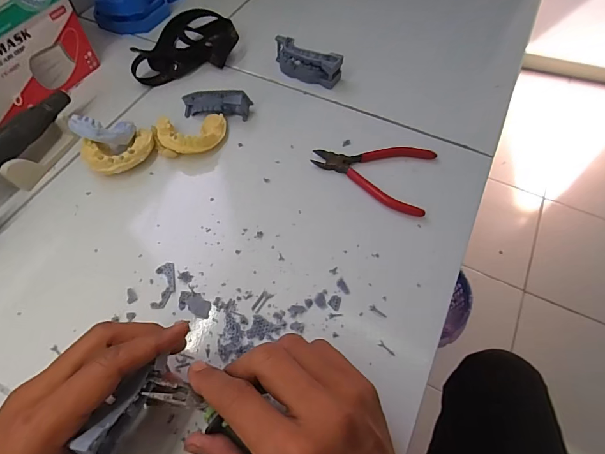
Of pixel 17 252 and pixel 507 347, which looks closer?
pixel 17 252

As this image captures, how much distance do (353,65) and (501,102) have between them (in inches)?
7.40

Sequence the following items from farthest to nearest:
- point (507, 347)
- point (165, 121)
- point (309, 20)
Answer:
point (507, 347) > point (309, 20) > point (165, 121)

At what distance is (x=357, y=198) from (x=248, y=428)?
0.236 m

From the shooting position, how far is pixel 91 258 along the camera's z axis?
33.6cm

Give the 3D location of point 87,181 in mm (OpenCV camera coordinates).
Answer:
(-218, -46, 377)

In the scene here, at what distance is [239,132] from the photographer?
41.7 cm

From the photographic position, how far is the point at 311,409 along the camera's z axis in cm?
19.8

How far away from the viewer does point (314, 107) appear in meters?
0.439

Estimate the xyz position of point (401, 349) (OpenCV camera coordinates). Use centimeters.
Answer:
(7.9, 9.7, 29.6)

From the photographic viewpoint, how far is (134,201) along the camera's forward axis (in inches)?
14.54

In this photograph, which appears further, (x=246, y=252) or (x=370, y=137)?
(x=370, y=137)

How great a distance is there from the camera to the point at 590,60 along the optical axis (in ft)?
4.367

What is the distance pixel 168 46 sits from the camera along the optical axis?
0.472 m

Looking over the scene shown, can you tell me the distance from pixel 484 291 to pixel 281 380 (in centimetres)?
111.6

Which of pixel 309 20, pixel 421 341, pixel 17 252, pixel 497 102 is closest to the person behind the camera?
pixel 421 341

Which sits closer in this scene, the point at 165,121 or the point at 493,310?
the point at 165,121

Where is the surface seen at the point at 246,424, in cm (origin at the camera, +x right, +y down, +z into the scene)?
(-3.0, 10.4, 19.5)

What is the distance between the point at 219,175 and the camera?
1.268 feet

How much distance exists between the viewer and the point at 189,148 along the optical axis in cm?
38.2

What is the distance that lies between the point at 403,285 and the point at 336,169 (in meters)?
0.136

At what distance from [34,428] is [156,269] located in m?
0.151

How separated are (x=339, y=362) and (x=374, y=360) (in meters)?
0.062
